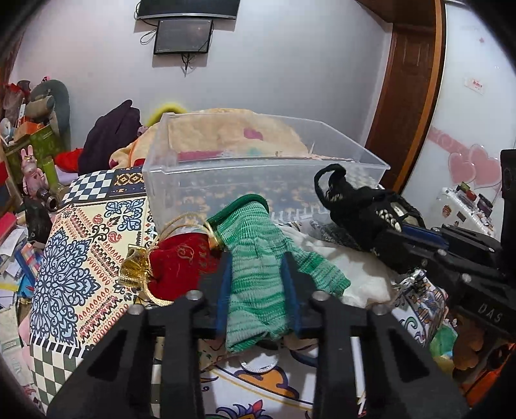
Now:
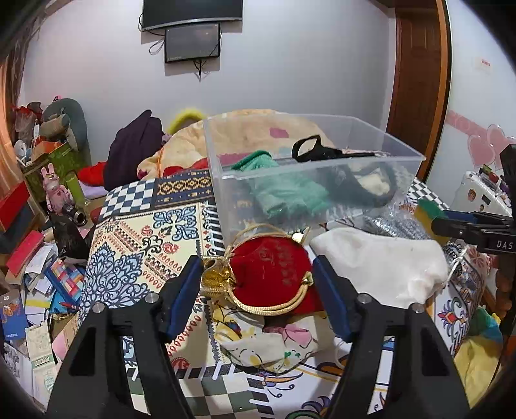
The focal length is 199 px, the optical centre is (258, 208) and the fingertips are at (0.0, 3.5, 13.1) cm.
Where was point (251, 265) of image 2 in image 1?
[166, 260]
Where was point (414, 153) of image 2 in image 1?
[379, 162]
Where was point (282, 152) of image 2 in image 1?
[250, 153]
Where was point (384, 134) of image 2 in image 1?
[351, 142]
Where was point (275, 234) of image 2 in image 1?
[204, 233]
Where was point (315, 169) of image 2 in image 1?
[262, 169]
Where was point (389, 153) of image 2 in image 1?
[357, 160]
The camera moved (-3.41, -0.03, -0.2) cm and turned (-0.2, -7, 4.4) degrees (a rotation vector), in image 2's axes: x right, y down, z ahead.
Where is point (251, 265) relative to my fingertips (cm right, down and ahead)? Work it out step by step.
In image 1: (166, 260)
Lens distortion: too large to triangulate
Depth by eye ~ 11.7 cm
Right of the camera = (x - centre x) * depth / focal length = (251 - 258) * 11.7 / 199 = -0.4 cm
Down from the camera = (y - centre y) * depth / focal length = (265 - 208) * 11.7 / 199 = 3.4 cm
Offset = (right, down, depth) - fingertips = (-0.4, 3.4, 11.7) - (0.0, 3.5, 13.1) = (-0.4, -0.1, -1.4) cm
Is that point where the fingertips would close? yes
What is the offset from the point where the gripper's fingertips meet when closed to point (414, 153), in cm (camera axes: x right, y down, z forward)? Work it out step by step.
In image 1: (379, 162)
Lens distortion: too large to triangulate
Depth by eye ~ 19.4 cm
Right of the camera ~ 20.5 cm
Down from the camera ~ -7.2 cm
Offset = (right, down, depth) - fingertips = (20.5, -7.2, 19.4) - (0.0, 3.5, 13.1) = (20.5, -10.7, 6.3) cm
Is that point where the fingertips would close? no
